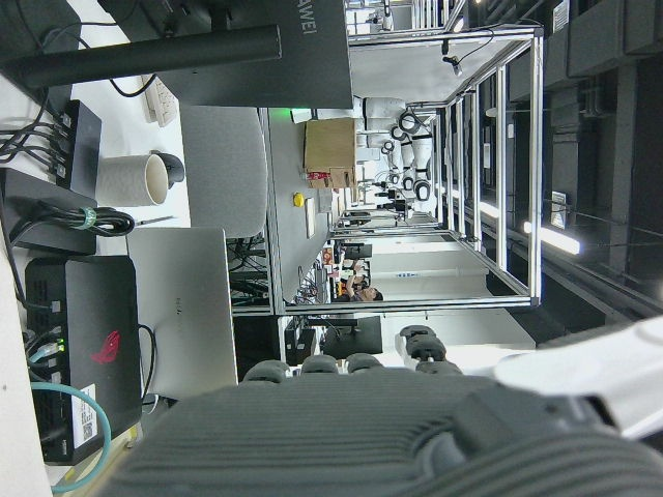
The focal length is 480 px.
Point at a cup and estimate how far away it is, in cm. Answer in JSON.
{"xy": [135, 180], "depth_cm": 75.7}
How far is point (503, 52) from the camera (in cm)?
208.2
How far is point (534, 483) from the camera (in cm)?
6.2
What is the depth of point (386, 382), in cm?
10.6
